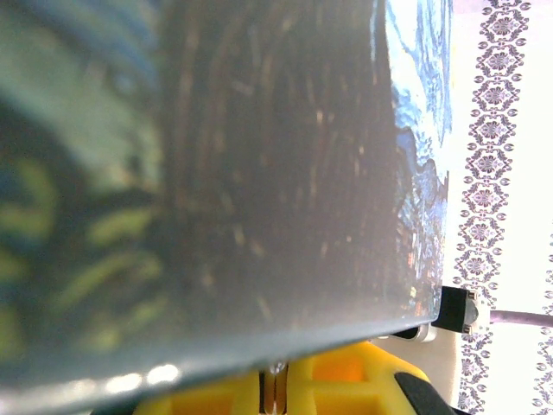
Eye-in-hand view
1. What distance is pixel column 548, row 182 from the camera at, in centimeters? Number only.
55.1
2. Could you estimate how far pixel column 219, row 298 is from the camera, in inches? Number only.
2.0
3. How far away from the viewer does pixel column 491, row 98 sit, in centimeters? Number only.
58.6
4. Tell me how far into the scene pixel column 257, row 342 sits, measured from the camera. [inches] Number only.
2.3
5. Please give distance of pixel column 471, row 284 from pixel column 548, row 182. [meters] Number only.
0.208
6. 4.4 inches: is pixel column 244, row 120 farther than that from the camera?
no
